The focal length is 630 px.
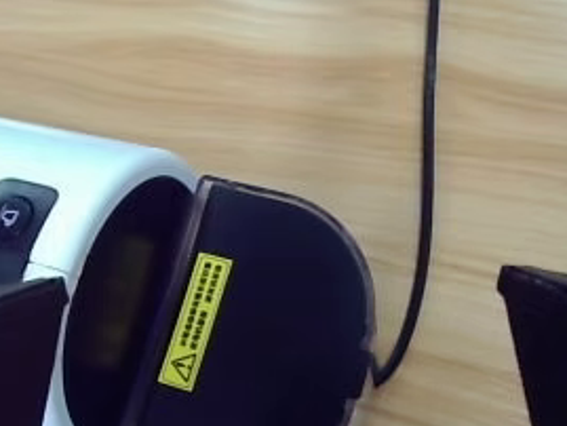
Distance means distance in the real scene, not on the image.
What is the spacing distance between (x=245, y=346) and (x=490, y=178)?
232mm

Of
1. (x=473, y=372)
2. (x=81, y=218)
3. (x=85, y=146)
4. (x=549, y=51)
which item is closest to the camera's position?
(x=81, y=218)

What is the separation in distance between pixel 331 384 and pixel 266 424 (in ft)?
0.078

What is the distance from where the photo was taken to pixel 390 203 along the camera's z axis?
1.247ft

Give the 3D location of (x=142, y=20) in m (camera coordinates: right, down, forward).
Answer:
(-0.098, -0.132, 0.459)

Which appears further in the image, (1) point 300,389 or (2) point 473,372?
(2) point 473,372

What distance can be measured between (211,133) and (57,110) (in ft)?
0.377

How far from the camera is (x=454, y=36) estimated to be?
41.0 cm

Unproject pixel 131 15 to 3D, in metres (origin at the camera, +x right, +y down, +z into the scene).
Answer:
(-0.106, -0.135, 0.462)

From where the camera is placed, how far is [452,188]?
1.235 feet

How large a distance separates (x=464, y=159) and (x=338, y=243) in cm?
20.6

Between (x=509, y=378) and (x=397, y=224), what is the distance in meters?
0.108

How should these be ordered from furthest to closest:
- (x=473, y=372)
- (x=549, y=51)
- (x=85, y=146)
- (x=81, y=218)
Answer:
(x=549, y=51), (x=473, y=372), (x=85, y=146), (x=81, y=218)

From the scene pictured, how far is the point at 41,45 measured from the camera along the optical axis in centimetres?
46.9

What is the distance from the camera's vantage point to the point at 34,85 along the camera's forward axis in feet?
1.502

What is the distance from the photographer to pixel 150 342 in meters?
0.202

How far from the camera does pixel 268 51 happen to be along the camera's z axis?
43.2 centimetres

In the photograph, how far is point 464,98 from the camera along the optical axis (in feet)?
1.296

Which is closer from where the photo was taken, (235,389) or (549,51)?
(235,389)

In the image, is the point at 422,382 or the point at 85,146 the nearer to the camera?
the point at 85,146

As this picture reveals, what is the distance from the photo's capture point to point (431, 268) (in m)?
0.362

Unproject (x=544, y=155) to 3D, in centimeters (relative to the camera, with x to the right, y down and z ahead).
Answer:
(15.1, -3.2, 37.3)

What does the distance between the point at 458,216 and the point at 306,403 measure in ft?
0.706
